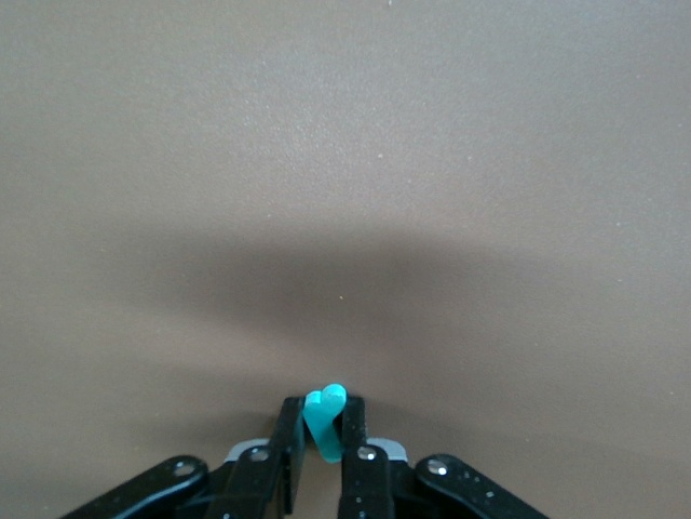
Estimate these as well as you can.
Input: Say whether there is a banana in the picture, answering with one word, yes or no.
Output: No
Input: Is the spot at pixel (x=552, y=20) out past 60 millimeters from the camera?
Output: Yes
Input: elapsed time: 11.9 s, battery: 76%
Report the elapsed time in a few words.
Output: 11.9 s
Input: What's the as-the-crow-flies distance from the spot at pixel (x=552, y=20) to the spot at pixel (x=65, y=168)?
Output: Approximately 171 millimeters
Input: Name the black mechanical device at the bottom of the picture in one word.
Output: Gripper
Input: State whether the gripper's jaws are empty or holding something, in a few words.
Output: Holding something
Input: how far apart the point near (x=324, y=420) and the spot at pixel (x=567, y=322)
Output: Approximately 95 millimeters
